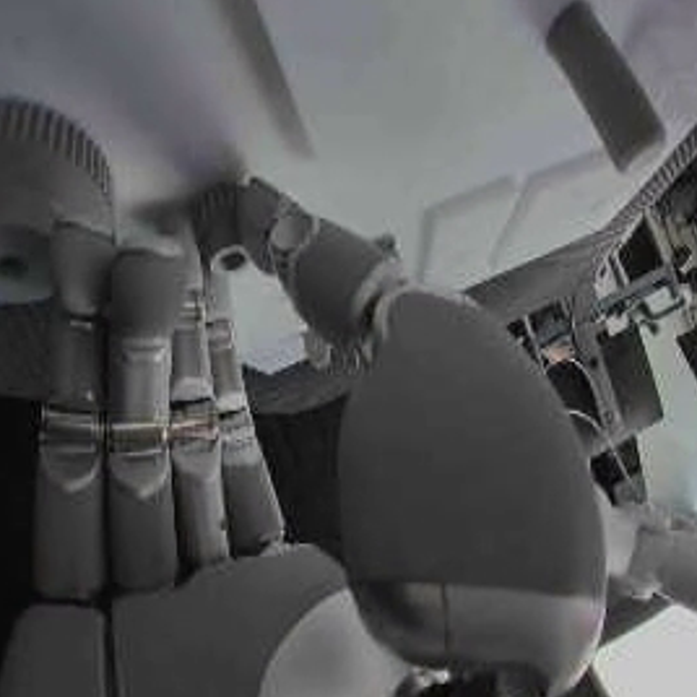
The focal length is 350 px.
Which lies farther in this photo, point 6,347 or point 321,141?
point 6,347

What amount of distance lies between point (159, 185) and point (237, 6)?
5.4 centimetres

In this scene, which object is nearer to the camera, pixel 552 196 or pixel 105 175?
pixel 105 175

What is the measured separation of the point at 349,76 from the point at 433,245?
131 mm

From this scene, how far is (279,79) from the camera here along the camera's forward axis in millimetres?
81

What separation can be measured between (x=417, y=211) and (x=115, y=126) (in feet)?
0.458

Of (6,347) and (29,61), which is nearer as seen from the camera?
(29,61)

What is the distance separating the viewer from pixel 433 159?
0.135m

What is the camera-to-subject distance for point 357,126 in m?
0.093

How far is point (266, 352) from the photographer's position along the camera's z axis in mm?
285

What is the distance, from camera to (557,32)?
74mm

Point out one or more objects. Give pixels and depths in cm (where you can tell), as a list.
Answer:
- round grey knob (9,191): 5.0 cm
- rounded grey peg (604,79)

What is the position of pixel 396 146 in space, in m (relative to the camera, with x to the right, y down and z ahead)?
(0.018, -0.055, 0.114)

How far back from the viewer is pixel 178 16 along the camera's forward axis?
2.19 inches

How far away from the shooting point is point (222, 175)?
0.104m

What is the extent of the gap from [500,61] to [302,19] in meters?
0.062

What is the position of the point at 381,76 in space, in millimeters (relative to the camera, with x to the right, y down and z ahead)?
(10, -55, 79)

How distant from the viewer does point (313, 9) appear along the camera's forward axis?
57mm
